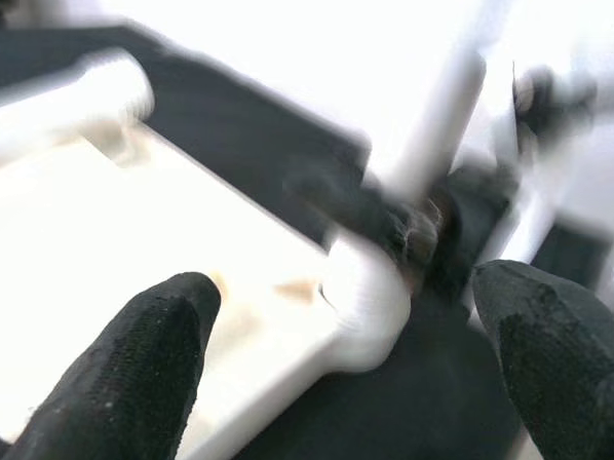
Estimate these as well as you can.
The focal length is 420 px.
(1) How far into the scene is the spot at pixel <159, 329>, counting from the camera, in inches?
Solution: That's 2.9 inches.
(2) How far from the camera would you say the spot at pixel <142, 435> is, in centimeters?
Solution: It's 6.2 centimeters away.
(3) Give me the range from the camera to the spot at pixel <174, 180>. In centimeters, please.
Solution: 32.4 centimeters, roughly.
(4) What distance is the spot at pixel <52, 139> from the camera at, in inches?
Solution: The camera is 12.0 inches from the spot at pixel <52, 139>.
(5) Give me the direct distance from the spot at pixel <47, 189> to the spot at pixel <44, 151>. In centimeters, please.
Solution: I get 3.5 centimeters.
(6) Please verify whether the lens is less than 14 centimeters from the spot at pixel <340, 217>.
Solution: No.
